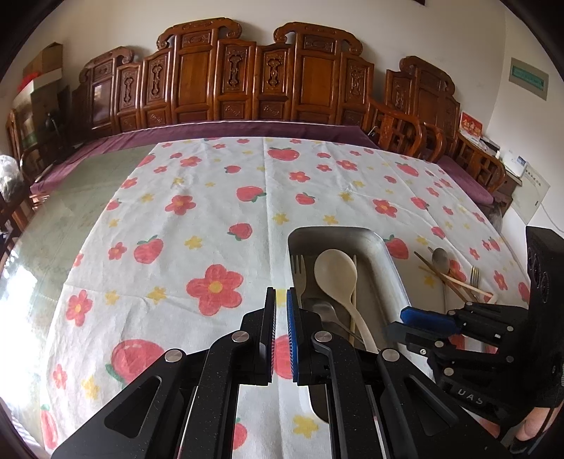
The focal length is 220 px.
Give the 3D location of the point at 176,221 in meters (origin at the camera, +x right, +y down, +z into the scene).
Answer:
(-0.169, -0.029, 0.318)

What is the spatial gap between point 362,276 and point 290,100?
1.13 meters

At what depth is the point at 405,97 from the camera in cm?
101.4

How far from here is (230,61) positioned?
881 millimetres

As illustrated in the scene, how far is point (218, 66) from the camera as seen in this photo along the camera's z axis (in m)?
0.89

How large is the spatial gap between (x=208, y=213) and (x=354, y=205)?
260 mm

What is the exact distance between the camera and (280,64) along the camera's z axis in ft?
3.01

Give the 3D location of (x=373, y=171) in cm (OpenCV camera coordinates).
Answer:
(23.9, -17.9, 50.7)

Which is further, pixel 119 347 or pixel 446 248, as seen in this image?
pixel 446 248

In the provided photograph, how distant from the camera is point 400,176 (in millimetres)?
509

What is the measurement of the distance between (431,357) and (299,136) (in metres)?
0.98

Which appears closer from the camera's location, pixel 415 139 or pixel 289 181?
pixel 289 181

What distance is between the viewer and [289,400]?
6.59 inches

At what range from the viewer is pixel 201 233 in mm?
306

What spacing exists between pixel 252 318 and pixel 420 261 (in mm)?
321

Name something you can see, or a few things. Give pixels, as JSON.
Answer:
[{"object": "bare glass-topped table", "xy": [53, 226]}]

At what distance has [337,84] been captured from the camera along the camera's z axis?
986mm

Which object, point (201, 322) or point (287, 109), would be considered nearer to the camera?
point (201, 322)
